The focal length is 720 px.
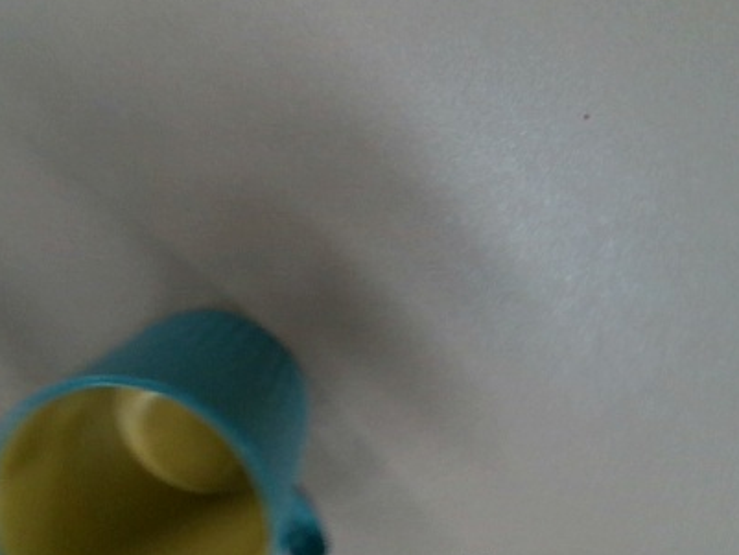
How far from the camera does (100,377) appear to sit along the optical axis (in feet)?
0.577

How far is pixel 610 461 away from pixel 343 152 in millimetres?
147

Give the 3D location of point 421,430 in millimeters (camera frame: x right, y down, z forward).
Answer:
(19, 57, 264)

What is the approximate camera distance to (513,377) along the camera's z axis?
0.260m

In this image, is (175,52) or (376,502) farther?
(376,502)

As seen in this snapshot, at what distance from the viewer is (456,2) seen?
0.241 meters

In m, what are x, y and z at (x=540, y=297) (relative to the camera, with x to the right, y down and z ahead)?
(0.059, 0.007, 0.255)

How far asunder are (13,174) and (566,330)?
20.8 cm

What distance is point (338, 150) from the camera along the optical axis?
250mm

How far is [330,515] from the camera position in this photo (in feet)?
0.887

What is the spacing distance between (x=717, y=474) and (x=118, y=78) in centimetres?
25.5

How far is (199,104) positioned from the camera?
248 mm

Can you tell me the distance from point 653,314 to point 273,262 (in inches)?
5.23

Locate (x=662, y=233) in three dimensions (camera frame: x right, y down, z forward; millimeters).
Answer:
(98, -15, 251)

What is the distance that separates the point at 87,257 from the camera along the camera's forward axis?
0.258 metres

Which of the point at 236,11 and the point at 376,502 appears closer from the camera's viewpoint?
the point at 236,11

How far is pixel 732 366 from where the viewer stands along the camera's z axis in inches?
10.13

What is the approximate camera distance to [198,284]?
10.18 inches

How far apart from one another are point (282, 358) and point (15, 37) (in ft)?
0.489

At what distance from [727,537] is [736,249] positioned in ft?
0.344
